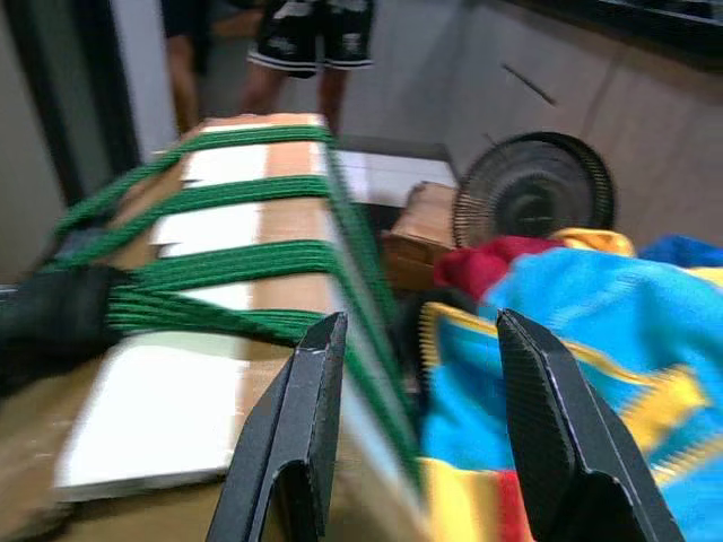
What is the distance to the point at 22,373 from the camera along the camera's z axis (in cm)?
13.5

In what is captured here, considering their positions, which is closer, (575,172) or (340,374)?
(340,374)

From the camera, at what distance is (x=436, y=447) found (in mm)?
198

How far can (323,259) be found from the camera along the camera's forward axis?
0.161 m

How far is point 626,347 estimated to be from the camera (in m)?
0.216

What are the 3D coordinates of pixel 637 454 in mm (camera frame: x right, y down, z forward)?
(39, 27, 68)

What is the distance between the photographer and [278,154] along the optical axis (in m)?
0.229

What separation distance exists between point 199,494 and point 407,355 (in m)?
0.156

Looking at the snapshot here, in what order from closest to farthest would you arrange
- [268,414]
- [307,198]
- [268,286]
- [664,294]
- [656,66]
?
[268,414] < [268,286] < [307,198] < [664,294] < [656,66]

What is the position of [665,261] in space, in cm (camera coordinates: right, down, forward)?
(19.9, -0.8, 31.4)

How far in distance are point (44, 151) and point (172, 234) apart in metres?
0.739

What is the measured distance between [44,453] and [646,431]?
0.661 feet

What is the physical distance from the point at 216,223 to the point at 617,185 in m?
0.913

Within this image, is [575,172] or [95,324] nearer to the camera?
[95,324]

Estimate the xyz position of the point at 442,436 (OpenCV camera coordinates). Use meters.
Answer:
(0.031, 0.071, 0.203)

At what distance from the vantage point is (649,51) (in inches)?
32.92

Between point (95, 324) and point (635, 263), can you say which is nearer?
point (95, 324)

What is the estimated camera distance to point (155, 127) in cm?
95.4

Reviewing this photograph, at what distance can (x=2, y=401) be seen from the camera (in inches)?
5.58

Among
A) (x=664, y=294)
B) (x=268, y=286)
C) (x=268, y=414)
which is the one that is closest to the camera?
(x=268, y=414)

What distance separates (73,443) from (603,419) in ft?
0.363

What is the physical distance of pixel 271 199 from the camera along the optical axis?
193 mm

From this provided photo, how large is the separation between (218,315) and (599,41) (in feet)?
3.633
